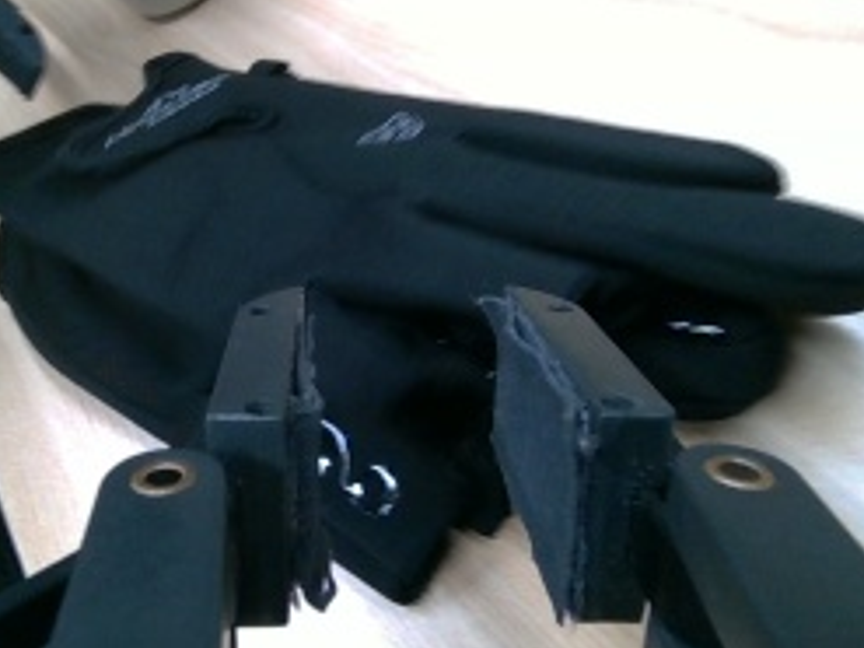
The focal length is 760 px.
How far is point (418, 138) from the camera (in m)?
0.183
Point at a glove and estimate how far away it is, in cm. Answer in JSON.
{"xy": [264, 183], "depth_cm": 19.9}
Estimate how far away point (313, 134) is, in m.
0.203
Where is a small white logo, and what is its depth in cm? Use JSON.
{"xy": [404, 127], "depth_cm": 19.0}
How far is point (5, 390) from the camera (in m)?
0.235
